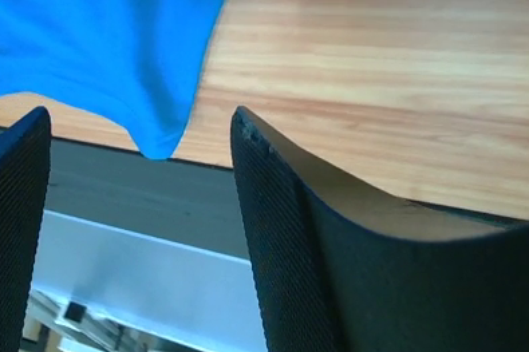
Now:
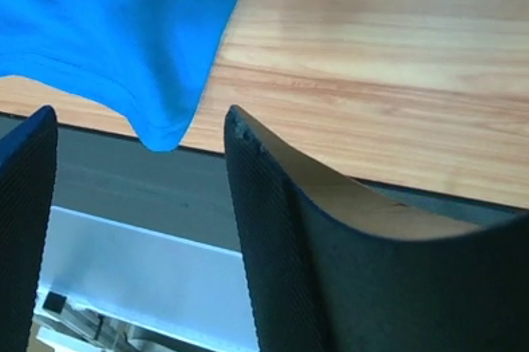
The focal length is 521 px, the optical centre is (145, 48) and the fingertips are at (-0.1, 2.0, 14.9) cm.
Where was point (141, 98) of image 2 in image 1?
[137, 111]
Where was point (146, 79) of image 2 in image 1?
[140, 94]
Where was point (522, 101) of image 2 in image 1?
[462, 117]
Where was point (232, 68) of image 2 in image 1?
[215, 91]
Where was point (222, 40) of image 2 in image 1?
[204, 66]
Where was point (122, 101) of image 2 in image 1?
[122, 114]
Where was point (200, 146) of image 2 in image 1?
[194, 159]
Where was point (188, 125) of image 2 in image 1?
[180, 136]
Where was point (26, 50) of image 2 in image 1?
[34, 69]
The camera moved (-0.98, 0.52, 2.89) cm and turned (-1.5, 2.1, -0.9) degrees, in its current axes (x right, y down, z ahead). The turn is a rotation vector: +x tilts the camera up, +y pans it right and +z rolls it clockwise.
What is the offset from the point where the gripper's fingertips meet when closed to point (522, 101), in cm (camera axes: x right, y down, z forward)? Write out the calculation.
Match in image 1: (462, 117)
Lens distortion: small
With the camera's turn undone = (462, 117) rotated by (1.5, -2.1, 0.9) degrees = (434, 107)
Shift in x = 434 - 522 = -88 px
Pixels from centre = 434 - 145 = 289 px
Depth = (focal length · move right - pixels from centre · move ahead) / shift = (521 · (-0.98) - 289 · 2.89) / (-88) = (-510.58 - 835.21) / (-88) = -1345.79 / (-88) = 15.3 cm
Right of the camera ≈ 11.3 cm
Down from the camera ≈ 1.6 cm
Offset = (right, down, depth) - fingertips = (11.3, 1.6, 15.3) - (-0.1, 2.0, 14.9) = (11.4, -0.4, 0.4) cm
Between the fingers? no
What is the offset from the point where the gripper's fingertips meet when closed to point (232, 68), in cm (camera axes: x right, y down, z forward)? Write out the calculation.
Match in image 1: (215, 91)
Lens distortion: small
With the camera's turn undone = (215, 91) rotated by (1.5, -2.1, 0.9) degrees = (195, 78)
Shift in x = 195 - 232 = -37 px
Pixels from centre = 195 - 145 = 50 px
Depth = (focal length · move right - pixels from centre · move ahead) / shift = (521 · (-0.98) - 50 · 2.89) / (-37) = (-510.58 - 144.5) / (-37) = -655.08 / (-37) = 17.7 cm
Right of the camera = (x - centre x) · depth / focal length = (232 - 145) · 17.7 / 521 = 3.0 cm
Down from the camera = (y - centre y) · depth / focal length = (68 - 48) · 17.7 / 521 = 0.7 cm
Offset = (right, down, depth) - fingertips = (3.0, 0.7, 17.7) - (-0.1, 2.0, 14.9) = (3.1, -1.3, 2.8) cm
Between the fingers? no
